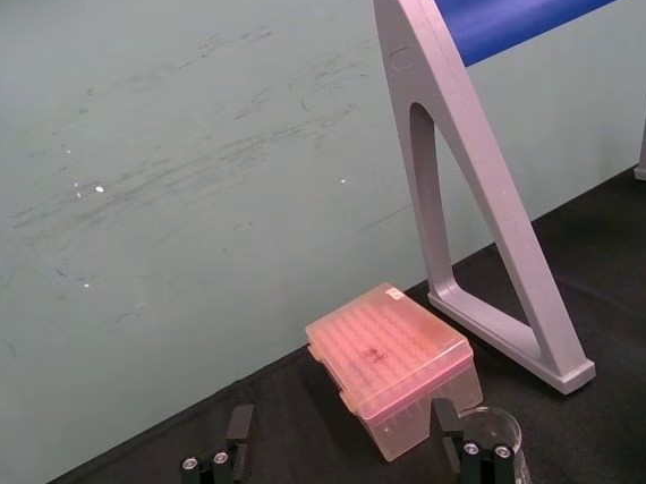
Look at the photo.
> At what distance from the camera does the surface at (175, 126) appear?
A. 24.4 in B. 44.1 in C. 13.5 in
A. 24.4 in
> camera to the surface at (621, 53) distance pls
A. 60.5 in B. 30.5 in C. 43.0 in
B. 30.5 in
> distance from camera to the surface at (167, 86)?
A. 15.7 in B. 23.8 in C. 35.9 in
B. 23.8 in
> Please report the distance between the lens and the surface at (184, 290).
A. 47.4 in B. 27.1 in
B. 27.1 in
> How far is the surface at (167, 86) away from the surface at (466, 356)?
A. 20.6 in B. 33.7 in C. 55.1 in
A. 20.6 in
